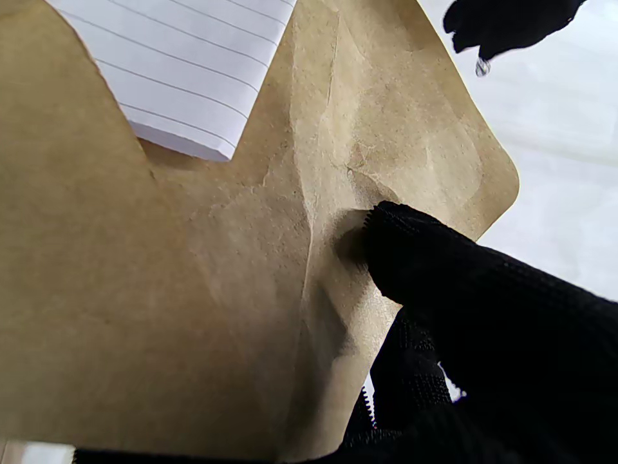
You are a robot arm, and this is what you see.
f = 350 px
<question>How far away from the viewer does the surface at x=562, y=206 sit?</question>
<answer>51.7 centimeters</answer>
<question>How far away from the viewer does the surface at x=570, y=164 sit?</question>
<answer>54.9 centimeters</answer>
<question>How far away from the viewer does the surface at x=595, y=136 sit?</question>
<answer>57.6 centimeters</answer>
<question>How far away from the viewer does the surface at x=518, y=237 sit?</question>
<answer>49.4 centimeters</answer>
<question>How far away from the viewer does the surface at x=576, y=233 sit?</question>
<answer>50.0 centimeters</answer>
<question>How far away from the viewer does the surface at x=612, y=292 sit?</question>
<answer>46.9 centimeters</answer>
